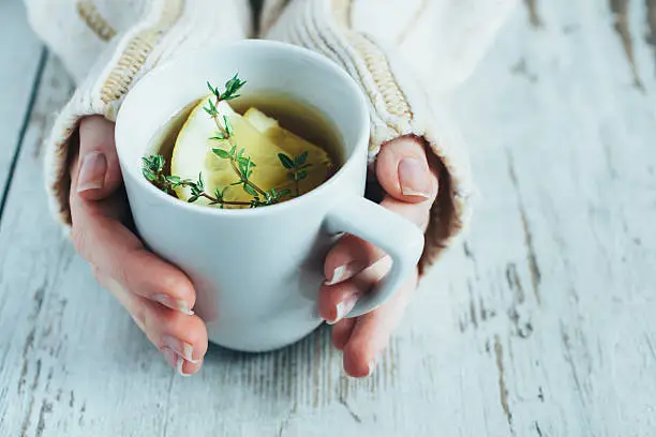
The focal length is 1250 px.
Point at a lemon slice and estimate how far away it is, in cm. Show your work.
Location: (254, 147)
Edge pixels: (175, 147), (331, 164)
Size in the image = √((331 − 175)² + (164 − 147)²) = 157 px
True size ≈ 5.5 cm
Depth = focal length × true size / size in the image = 1250 × 5.5 / 157 = 43.8 cm
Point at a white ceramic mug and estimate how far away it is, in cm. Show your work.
Location: (266, 239)
Edge pixels: (202, 50), (313, 329)
Size in the image = √((313 − 202)² + (329 − 50)²) = 300 px
True size ≈ 10.3 cm
Depth = focal length × true size / size in the image = 1250 × 10.3 / 300 = 42.9 cm
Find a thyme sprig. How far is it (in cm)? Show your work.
Location: (232, 157)
Edge pixels: (144, 157), (307, 172)
Size in the image = √((307 − 144)² + (172 − 157)²) = 164 px
True size ≈ 5.5 cm
Depth = focal length × true size / size in the image = 1250 × 5.5 / 164 = 41.9 cm
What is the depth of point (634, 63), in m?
0.603
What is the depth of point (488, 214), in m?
0.540
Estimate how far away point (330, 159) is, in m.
0.446
